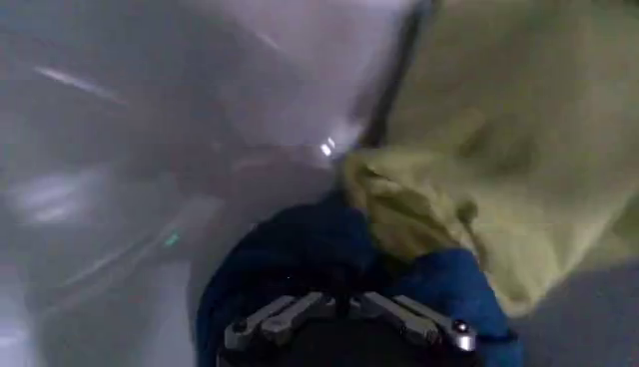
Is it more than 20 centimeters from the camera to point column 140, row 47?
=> no
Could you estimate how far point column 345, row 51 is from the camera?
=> 19.3 centimeters
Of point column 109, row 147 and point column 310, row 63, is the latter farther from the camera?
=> yes
